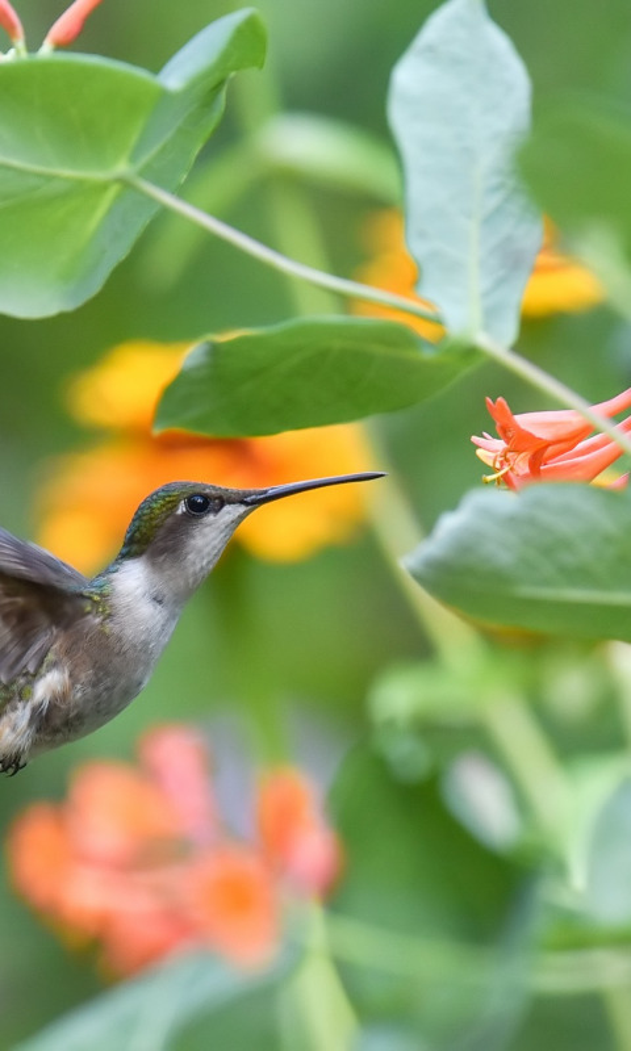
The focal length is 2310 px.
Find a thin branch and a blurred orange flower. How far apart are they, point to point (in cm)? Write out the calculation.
Thin branch: at (278, 258), depth: about 27.8 cm
Blurred orange flower: at (183, 456), depth: about 48.7 cm
Difference in the image plane: about 2.9 cm
Depth difference = 48.7 - 27.8 = 20.9 cm
Distance = sqrt(difference in the image plane^2 + depth difference^2) = sqrt(2.9^2 + 20.9^2) = 21.1 cm
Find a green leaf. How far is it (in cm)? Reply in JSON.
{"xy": [304, 377], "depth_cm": 28.7}
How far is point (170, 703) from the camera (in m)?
0.642
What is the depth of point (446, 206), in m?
0.298
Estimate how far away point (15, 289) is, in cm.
29.4
